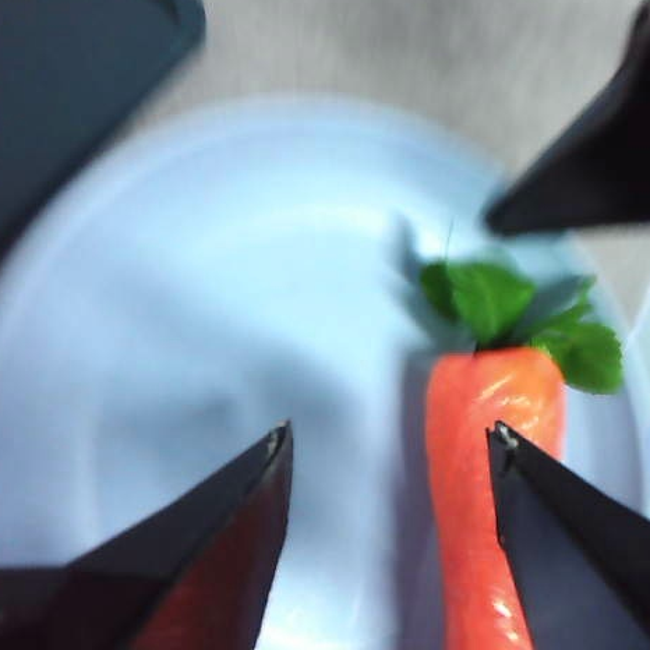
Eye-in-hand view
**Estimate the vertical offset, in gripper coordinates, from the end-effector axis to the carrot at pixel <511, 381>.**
2.1 centimetres down

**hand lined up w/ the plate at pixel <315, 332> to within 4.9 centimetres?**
Yes

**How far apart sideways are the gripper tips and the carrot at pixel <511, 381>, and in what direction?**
3.9 centimetres right

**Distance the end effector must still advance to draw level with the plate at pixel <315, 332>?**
10.3 centimetres

